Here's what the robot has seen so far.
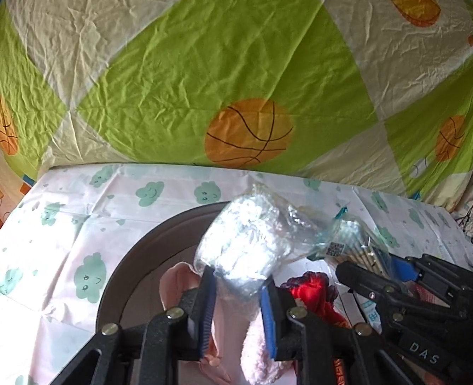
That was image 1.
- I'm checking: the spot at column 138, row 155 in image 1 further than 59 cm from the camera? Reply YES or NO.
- NO
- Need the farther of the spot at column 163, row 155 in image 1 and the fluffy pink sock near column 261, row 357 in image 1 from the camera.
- That would be the spot at column 163, row 155 in image 1.
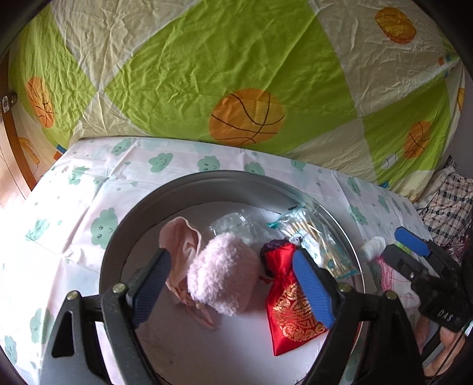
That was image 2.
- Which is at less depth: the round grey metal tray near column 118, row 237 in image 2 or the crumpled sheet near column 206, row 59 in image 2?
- I'd say the round grey metal tray.
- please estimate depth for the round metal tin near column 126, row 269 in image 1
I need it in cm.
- I'd say 16.2 cm.
